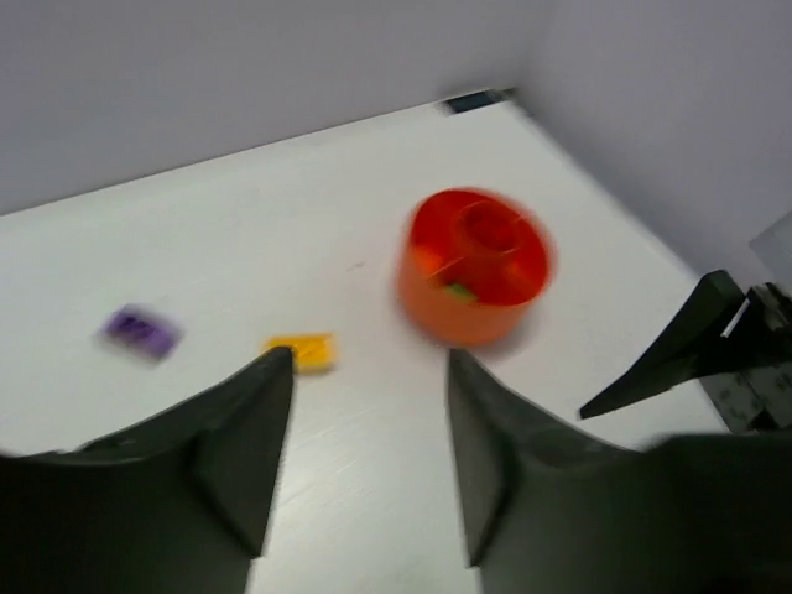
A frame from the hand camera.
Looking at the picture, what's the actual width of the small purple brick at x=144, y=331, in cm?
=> 3.3 centimeters
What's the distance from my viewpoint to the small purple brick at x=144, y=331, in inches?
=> 17.3 inches
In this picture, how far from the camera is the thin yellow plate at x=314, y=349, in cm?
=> 46.3 centimeters
